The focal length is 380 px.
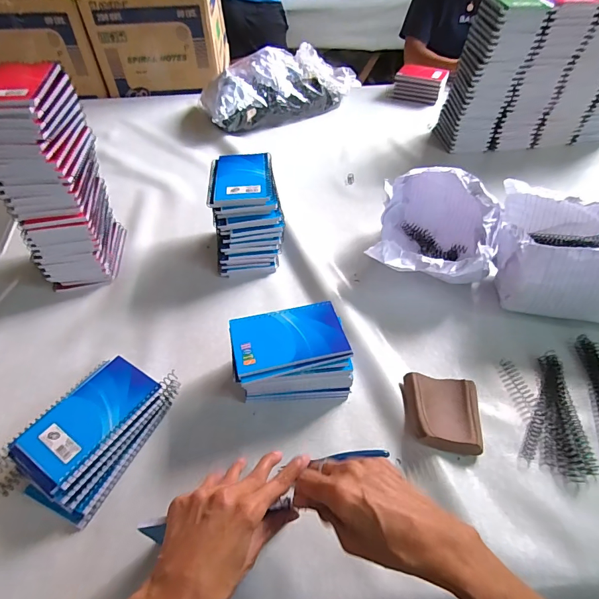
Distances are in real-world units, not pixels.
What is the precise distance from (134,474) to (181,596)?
193 mm

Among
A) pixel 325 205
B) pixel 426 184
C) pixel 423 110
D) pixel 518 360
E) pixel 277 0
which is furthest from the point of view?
pixel 277 0

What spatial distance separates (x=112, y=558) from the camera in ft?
1.21

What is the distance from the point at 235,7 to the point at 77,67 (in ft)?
4.44

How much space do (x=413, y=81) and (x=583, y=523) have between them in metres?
1.13

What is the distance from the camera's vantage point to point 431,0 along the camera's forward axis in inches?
51.40

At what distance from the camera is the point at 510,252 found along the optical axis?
0.55m

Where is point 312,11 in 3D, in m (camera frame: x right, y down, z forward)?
(0.077, -1.734, 2.275)

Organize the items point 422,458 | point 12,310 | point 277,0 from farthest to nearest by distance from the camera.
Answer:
point 277,0 → point 12,310 → point 422,458

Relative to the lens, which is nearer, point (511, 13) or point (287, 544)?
point (287, 544)

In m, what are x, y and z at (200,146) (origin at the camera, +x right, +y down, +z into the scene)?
(-0.249, -0.383, 0.946)

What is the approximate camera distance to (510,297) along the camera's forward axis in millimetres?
556

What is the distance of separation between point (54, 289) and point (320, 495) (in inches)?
21.87

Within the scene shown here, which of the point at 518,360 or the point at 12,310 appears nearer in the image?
the point at 518,360

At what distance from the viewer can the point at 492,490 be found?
0.41 m

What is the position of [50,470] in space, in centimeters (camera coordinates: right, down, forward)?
(-24.6, 16.9, 37.1)

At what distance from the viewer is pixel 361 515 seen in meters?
0.27

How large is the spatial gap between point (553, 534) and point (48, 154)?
2.300 ft

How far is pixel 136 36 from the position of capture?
1080mm

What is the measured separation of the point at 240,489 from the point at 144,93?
1253 mm

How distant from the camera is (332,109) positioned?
110.3cm

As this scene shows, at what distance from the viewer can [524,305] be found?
545mm

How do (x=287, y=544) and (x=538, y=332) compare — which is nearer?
(x=287, y=544)
